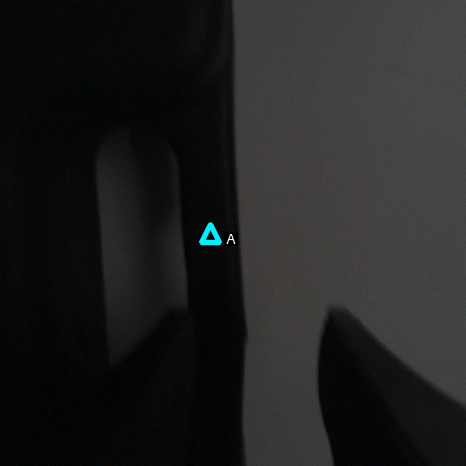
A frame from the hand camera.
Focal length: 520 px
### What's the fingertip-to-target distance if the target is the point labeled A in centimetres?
It measures 3.3 centimeters.

